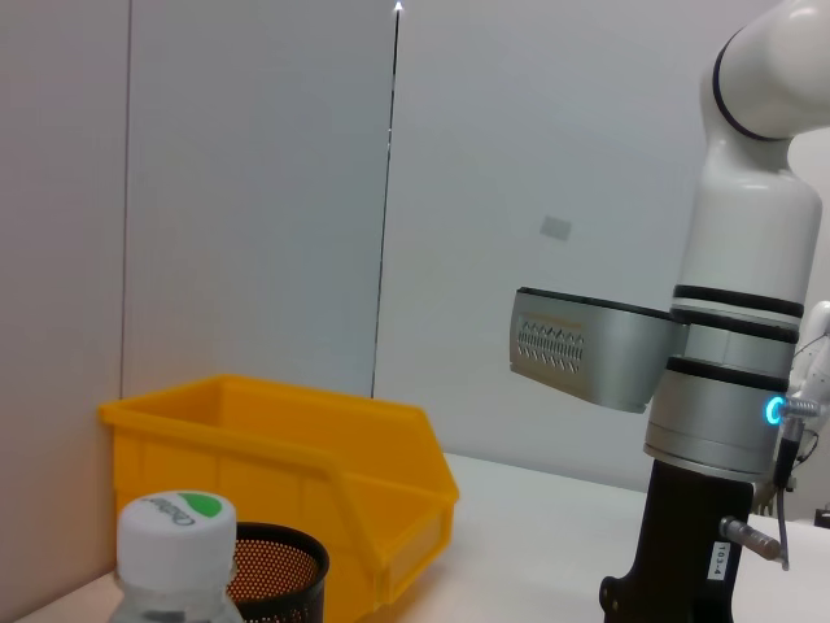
- required jaw opening for the white cap: 3.0 centimetres
